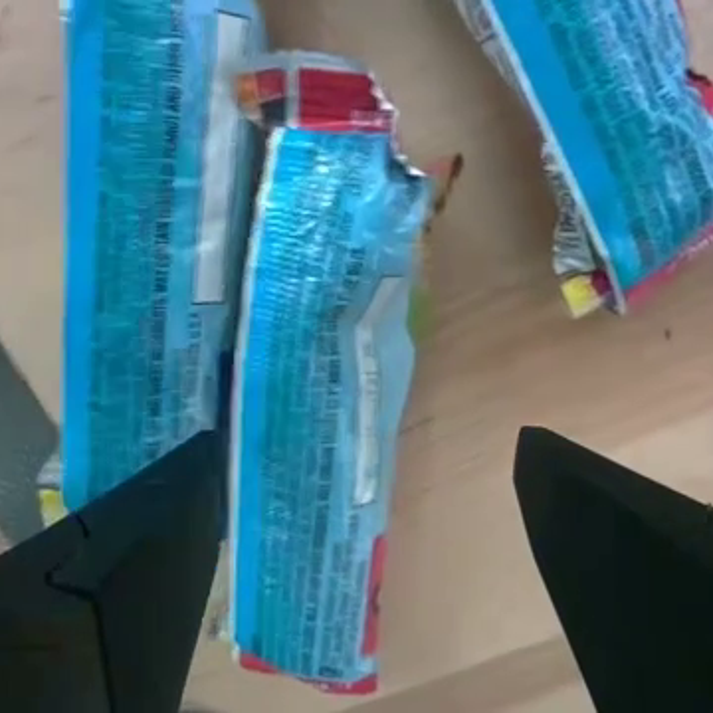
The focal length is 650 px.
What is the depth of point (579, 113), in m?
0.094
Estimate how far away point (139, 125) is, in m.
0.098
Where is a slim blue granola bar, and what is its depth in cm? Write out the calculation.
Pixel: (163, 139)
Opposite edges: (67, 254), (241, 253)
Apparent size = √((241 - 67)² + (254 - 253)²) = 174 px
Physical size ≈ 2.8 cm
Depth = focal length × physical size / apparent size = 650 × 2.8 / 174 = 10.5 cm
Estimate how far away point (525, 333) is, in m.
0.130
